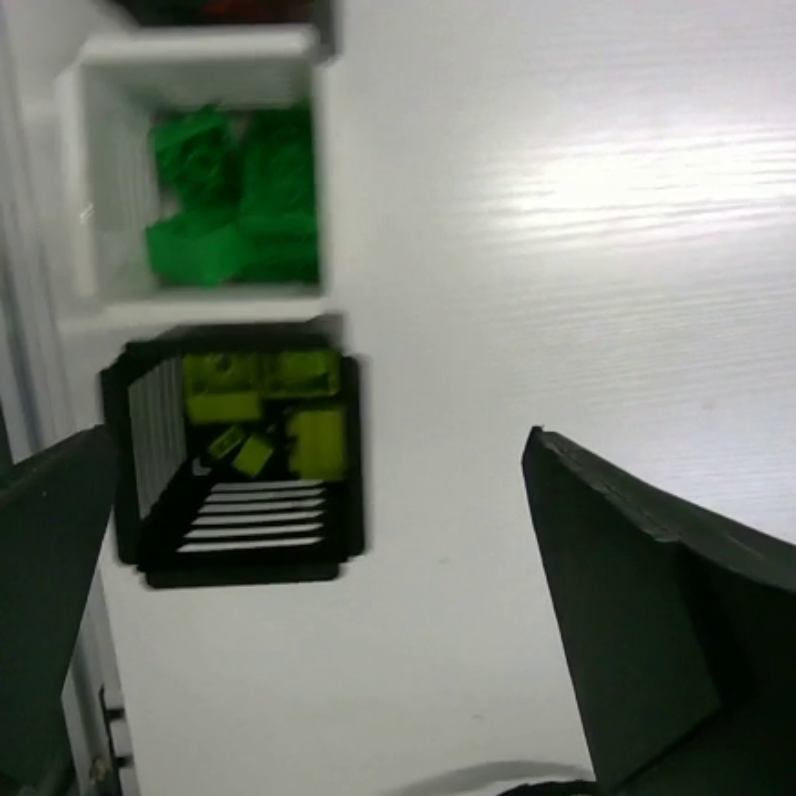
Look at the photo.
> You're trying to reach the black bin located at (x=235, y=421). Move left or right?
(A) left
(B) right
A
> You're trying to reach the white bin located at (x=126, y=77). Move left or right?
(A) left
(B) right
A
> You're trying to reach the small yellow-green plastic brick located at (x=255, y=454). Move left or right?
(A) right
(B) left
B
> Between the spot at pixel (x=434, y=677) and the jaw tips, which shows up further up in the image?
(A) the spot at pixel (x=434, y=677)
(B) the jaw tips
B
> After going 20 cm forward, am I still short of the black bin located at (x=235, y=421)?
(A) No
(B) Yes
A
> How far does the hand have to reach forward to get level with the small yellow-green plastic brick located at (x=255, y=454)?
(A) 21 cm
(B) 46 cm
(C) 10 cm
C
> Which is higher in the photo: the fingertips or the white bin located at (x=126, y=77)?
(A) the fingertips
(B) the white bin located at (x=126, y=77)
B
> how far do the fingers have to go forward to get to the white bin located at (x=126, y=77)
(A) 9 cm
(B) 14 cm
B
